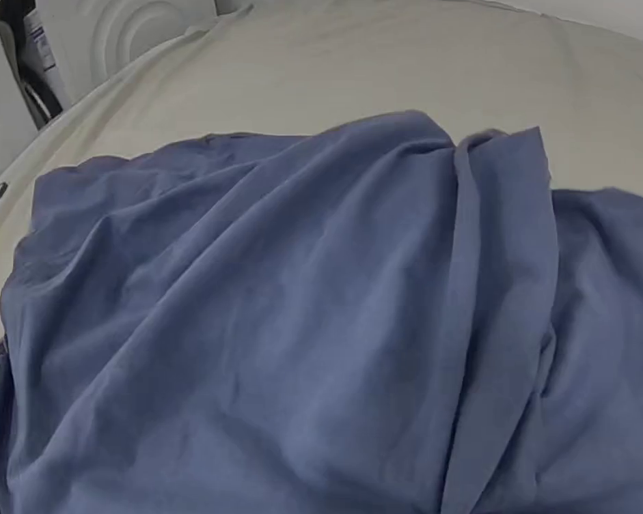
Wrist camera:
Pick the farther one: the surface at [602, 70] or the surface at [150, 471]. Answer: The surface at [602, 70].
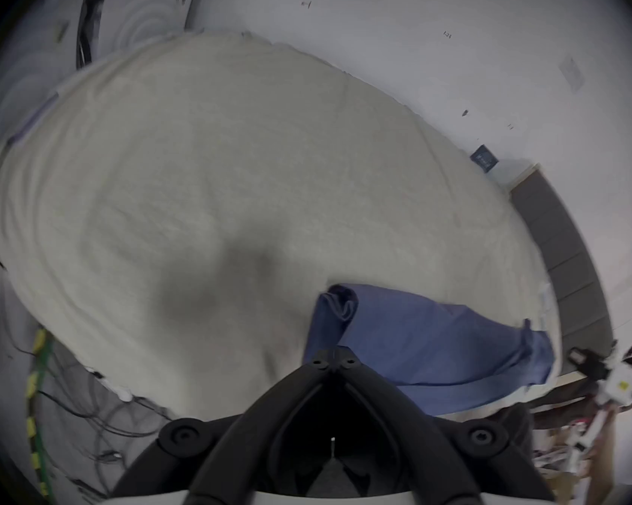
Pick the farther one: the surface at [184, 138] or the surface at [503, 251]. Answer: The surface at [503, 251].
